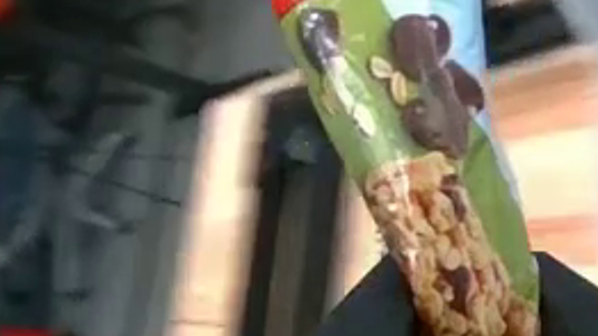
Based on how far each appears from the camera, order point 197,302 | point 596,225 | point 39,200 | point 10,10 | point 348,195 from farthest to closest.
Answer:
point 39,200
point 10,10
point 197,302
point 348,195
point 596,225

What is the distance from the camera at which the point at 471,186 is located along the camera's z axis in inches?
3.39

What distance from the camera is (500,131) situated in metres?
0.325

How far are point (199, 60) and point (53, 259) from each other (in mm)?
1279

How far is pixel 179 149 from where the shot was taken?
8.976 ft

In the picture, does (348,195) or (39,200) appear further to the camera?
(39,200)

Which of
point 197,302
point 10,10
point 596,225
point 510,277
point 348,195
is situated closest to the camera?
point 510,277

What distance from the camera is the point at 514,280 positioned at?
8.6 cm

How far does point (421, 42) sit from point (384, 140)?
0.041 feet

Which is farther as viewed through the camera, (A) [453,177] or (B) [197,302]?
(B) [197,302]

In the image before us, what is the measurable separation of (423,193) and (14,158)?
312.7cm

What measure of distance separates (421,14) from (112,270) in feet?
9.818

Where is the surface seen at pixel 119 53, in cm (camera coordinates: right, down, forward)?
(-54.6, -35.7, 238.6)

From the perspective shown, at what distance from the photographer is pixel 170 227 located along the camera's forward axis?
264.1 centimetres

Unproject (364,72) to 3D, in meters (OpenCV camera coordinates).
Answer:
(0.008, -0.011, 0.088)

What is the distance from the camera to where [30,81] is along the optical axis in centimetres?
323.5

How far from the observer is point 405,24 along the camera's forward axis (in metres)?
0.087

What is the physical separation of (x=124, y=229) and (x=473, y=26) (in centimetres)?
296.0

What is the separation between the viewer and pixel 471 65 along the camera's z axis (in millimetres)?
89

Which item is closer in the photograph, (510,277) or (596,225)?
(510,277)

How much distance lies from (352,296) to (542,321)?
0.073 ft

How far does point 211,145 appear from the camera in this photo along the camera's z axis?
563 millimetres

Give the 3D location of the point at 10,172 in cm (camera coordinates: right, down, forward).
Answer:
(-108.7, 1.5, 298.6)
